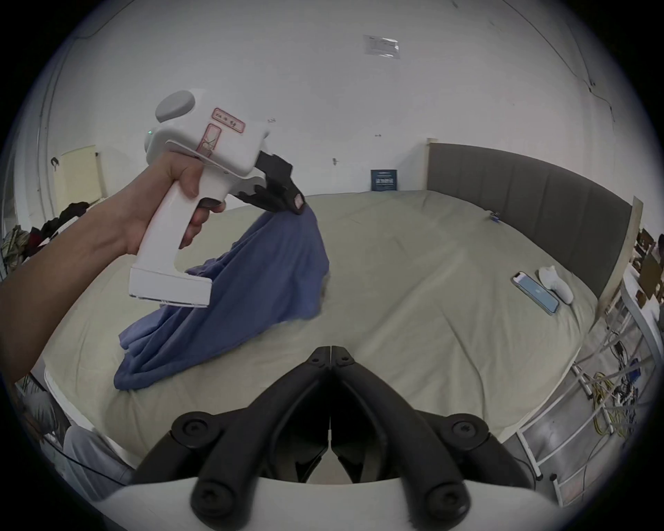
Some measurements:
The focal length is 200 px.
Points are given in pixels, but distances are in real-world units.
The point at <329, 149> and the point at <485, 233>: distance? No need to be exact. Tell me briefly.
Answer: It comes to 90 centimeters.
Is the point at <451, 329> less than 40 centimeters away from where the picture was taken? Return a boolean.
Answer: True
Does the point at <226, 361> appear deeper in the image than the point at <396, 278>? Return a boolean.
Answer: False
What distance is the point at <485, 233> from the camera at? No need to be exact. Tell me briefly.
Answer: 50 centimeters from the camera.
